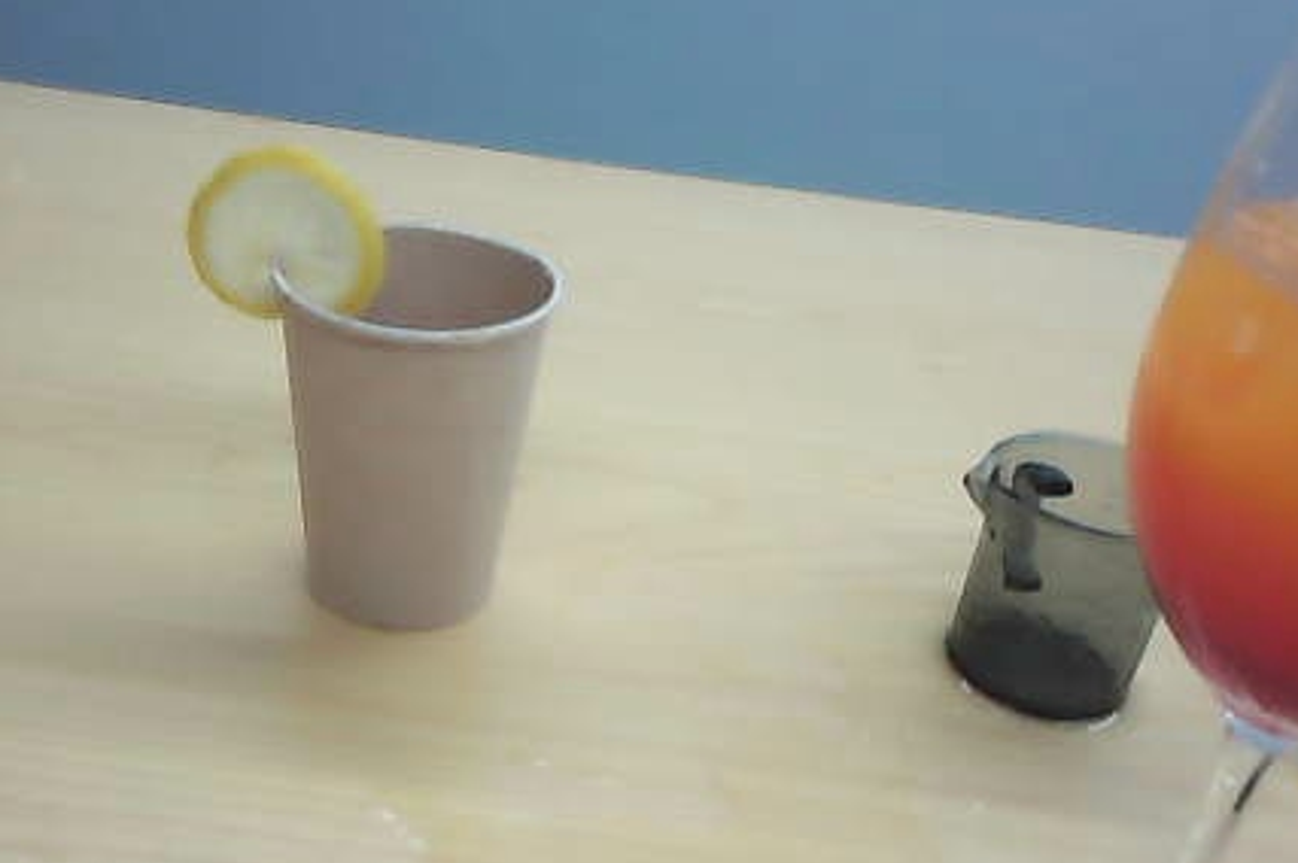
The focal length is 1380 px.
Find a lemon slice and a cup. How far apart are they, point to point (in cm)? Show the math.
Lemon slice: at (281, 211), depth: about 34.2 cm
Cup: at (408, 393), depth: about 32.3 cm
Difference across the image: about 5.8 cm
Depth difference = 34.2 - 32.3 = 1.9 cm
Total distance = sqrt(difference across the image^2 + depth difference^2) = sqrt(5.8^2 + 1.9^2) = 6.1 cm
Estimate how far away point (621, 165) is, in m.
0.77
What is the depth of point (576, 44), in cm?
73.9
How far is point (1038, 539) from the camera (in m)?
0.35
